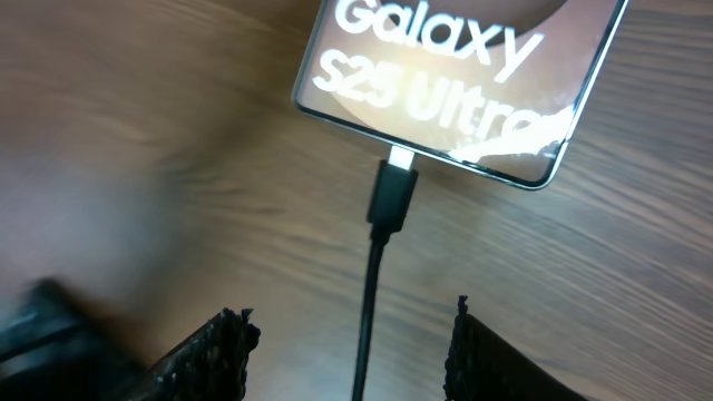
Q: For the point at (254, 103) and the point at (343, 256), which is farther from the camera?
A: The point at (254, 103)
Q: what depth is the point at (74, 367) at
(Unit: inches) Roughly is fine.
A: Approx. 13 inches
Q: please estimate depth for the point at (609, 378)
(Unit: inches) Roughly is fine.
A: Approx. 10 inches
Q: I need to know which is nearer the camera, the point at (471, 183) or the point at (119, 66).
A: The point at (471, 183)
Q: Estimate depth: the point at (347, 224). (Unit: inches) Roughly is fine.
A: Approx. 12 inches
